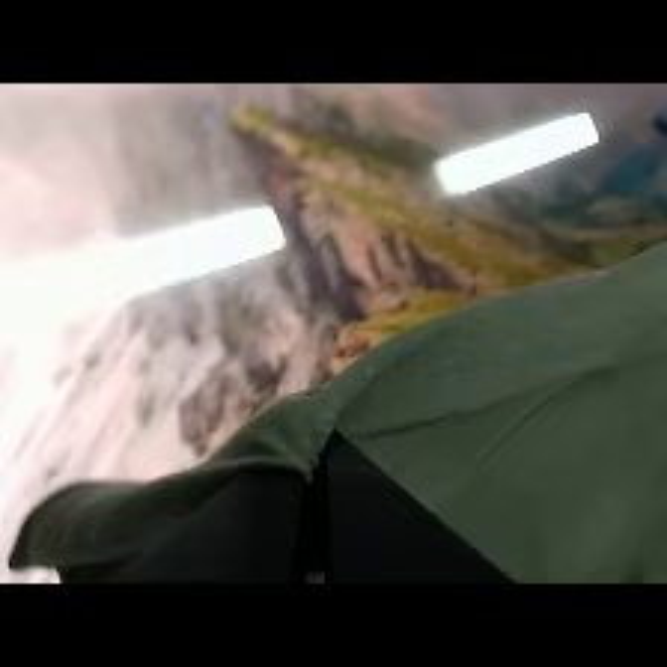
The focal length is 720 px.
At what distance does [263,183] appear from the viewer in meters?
0.541

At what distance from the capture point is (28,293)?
443 millimetres

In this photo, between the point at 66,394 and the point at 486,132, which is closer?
the point at 66,394

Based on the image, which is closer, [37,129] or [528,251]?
[37,129]

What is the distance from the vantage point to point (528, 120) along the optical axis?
0.706m

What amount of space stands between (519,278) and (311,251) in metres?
0.214

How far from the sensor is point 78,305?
0.457 m

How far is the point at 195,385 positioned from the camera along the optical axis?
1.588 feet

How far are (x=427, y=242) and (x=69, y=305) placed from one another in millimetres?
301

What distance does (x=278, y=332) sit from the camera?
521 mm

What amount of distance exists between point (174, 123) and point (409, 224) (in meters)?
0.208

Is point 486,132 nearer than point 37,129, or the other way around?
point 37,129

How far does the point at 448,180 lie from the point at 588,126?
0.214m

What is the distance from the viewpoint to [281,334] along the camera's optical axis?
522mm

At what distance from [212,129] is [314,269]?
0.129 meters

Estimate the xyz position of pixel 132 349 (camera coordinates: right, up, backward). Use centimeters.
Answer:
(-11.6, -0.3, -46.8)

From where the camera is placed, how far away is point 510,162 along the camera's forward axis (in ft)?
2.216

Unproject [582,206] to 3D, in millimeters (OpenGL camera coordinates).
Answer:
(269, 137, -708)

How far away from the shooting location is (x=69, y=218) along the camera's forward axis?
46.5 centimetres

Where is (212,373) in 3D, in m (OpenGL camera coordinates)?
(-0.067, -0.019, -0.492)

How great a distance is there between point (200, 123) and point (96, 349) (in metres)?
0.193
